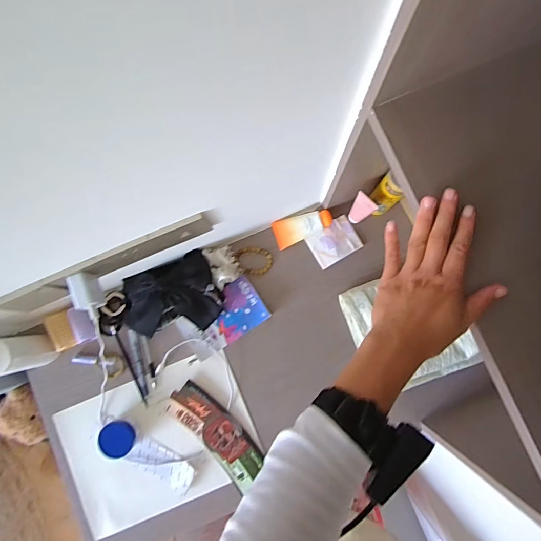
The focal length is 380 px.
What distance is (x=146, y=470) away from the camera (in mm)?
736

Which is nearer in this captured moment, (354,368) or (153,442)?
(354,368)

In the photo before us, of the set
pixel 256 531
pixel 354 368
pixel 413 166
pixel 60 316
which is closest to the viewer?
pixel 256 531

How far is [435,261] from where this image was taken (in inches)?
14.45

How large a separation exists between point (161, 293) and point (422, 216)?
1.632 feet

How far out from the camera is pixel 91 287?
0.581 meters

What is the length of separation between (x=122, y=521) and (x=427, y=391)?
0.639 metres

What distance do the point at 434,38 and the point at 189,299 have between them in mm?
552

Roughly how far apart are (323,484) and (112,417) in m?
0.596

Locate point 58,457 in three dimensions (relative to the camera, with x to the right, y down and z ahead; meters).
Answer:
(-0.410, 0.361, 0.733)

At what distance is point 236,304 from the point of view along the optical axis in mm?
751

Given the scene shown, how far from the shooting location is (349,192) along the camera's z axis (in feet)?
2.229

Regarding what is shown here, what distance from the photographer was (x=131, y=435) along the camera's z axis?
2.340ft

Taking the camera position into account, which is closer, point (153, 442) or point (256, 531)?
point (256, 531)

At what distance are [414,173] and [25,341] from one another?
0.718 metres

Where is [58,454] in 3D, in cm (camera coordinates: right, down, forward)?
(-41.2, 35.6, 73.5)

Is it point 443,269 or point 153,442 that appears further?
point 153,442

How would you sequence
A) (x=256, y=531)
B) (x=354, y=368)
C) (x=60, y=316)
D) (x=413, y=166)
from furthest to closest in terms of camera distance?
(x=60, y=316), (x=413, y=166), (x=354, y=368), (x=256, y=531)

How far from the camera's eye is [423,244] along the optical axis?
374 millimetres

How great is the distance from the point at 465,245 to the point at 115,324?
649 millimetres

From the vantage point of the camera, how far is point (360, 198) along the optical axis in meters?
0.669

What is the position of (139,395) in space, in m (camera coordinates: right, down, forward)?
(-0.258, 0.247, 0.748)

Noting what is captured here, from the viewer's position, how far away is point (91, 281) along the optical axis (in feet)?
1.912
